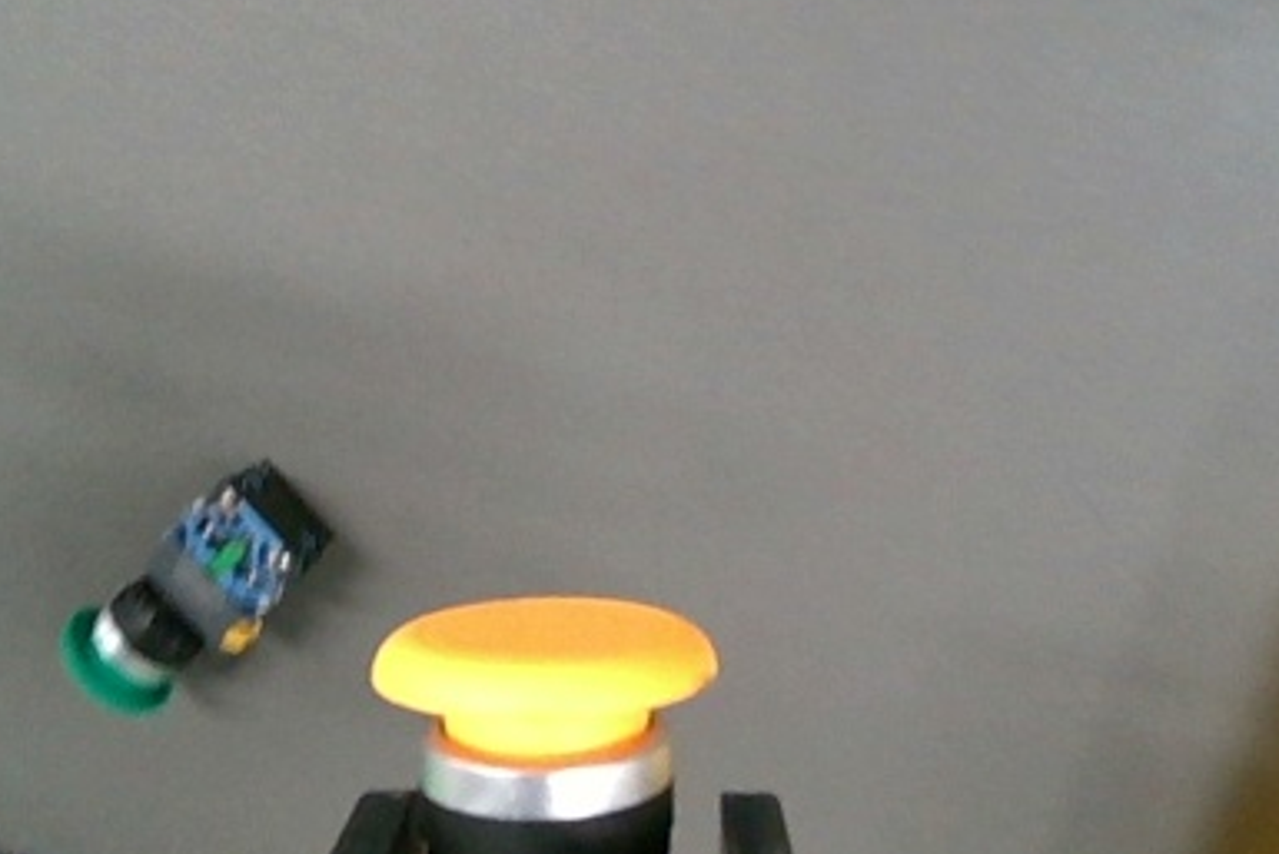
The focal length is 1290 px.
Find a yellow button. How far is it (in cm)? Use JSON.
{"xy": [526, 676], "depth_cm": 13.8}
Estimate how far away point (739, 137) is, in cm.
35.1
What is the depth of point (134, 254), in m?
0.381
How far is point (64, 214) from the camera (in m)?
0.381
